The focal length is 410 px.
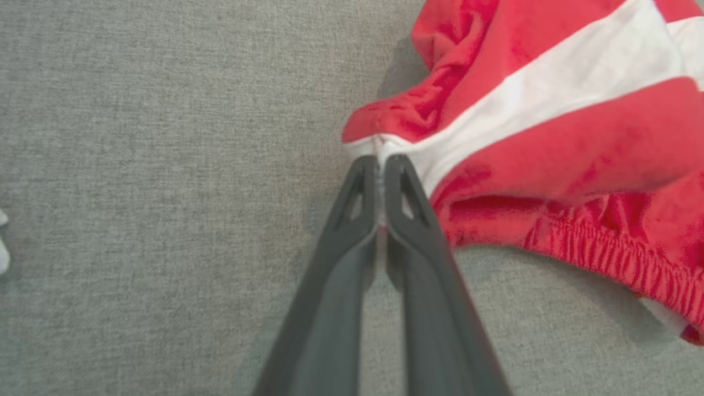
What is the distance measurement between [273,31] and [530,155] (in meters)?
0.124

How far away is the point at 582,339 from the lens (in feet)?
0.579

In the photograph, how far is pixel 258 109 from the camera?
0.167 metres

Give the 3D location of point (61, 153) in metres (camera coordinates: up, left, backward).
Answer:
(0.015, 0.101, -0.143)

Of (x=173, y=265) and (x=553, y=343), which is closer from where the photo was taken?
(x=173, y=265)

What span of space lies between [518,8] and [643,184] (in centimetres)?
7.7

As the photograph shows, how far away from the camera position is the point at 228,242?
5.90 inches

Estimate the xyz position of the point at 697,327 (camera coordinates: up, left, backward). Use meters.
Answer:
(-0.052, -0.138, -0.161)

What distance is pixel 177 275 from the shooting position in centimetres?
14.3

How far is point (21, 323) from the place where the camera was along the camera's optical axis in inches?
5.06

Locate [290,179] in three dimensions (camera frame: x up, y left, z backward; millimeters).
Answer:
(7, 24, -162)

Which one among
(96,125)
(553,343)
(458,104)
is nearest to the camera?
(458,104)

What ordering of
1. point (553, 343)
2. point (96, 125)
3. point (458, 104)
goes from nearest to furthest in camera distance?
point (458, 104) → point (96, 125) → point (553, 343)

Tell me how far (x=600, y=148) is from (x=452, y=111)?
53 millimetres

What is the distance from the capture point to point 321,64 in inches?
7.13

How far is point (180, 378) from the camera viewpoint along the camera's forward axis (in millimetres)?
137

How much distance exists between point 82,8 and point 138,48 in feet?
0.097

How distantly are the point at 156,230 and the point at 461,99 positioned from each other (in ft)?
0.364

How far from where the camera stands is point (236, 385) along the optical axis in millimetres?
140

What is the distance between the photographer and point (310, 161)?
16.6cm

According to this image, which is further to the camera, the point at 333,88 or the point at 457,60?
the point at 333,88

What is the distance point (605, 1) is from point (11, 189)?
0.227 metres

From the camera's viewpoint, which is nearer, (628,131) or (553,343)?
(628,131)
